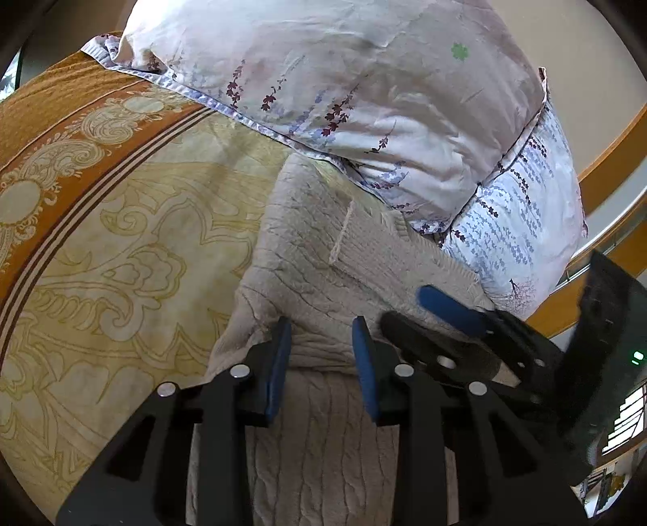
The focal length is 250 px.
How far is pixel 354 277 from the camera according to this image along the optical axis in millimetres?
164

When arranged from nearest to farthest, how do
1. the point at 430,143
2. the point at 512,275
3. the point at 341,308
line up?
the point at 341,308 < the point at 430,143 < the point at 512,275

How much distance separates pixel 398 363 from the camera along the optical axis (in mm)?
84

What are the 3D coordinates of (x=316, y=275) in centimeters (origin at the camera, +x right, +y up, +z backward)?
(-0.4, -0.7, -14.6)

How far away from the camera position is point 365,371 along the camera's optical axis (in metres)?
0.08

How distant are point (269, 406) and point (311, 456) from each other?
0.06 m

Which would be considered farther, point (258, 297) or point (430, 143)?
point (430, 143)

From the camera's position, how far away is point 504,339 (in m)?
0.12

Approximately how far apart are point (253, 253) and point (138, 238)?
7.1cm

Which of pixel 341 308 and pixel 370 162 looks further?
pixel 370 162

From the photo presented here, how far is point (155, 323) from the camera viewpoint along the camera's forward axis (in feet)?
0.30

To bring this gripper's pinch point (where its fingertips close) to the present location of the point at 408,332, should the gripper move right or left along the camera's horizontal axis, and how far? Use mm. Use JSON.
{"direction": "right", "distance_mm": 47}

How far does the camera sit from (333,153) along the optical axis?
24.6cm

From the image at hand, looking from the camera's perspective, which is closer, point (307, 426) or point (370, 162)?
point (307, 426)

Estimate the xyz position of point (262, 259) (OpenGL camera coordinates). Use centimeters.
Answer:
(-3.2, 0.3, -13.1)

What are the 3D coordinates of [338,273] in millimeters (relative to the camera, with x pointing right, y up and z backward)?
(10, -6, -158)

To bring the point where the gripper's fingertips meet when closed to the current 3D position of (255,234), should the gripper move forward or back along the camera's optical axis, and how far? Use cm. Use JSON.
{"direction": "forward", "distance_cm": 2.7}

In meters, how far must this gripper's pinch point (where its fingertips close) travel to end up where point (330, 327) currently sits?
0.007

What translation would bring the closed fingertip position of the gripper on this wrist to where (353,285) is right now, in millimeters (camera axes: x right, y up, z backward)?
(21, 20, -30)

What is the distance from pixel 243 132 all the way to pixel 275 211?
124 mm

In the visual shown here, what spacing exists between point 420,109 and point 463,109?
5.8 centimetres

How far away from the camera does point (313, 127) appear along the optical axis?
0.22 metres

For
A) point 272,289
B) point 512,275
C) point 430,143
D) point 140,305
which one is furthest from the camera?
point 512,275

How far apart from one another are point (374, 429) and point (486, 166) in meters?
0.35

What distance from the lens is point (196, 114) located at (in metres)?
0.19

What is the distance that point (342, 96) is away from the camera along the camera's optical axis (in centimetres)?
19.4

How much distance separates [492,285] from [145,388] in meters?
0.46
